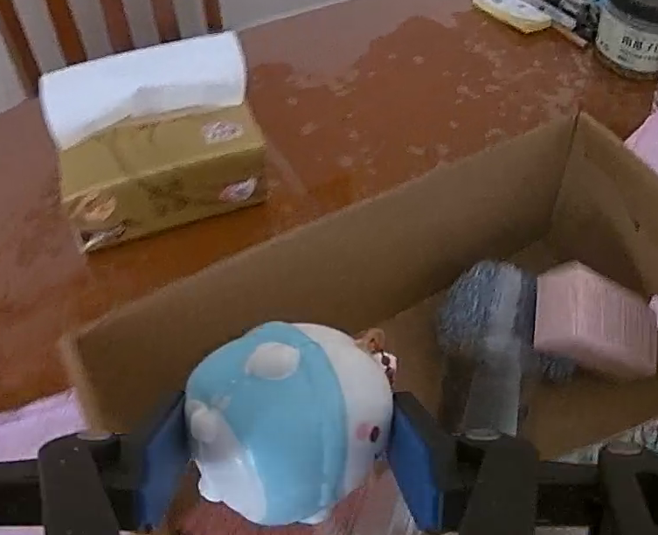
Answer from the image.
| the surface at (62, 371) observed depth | 357 mm |
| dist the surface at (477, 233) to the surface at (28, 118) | 386 mm |
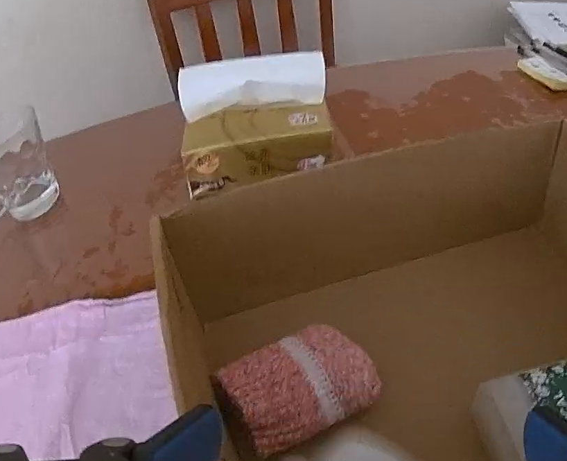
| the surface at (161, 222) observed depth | 293 mm |
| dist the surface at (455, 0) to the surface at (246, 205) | 1066 mm |
